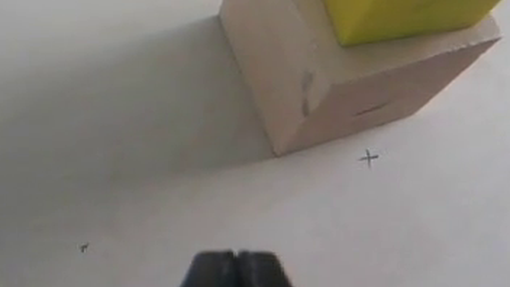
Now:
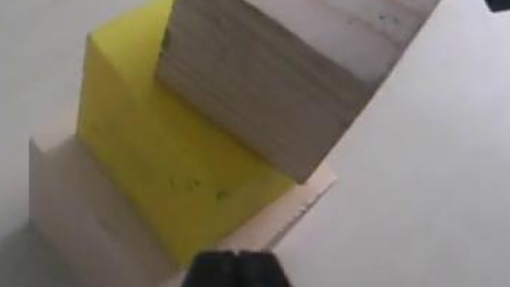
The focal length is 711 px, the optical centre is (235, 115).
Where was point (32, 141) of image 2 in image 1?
out of view
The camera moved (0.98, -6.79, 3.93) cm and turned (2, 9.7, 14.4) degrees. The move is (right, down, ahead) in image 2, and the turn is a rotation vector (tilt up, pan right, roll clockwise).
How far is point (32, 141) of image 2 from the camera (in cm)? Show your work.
Same point in image 1: out of view, so can't triangulate
Depth by eye ≈ 24.3 cm
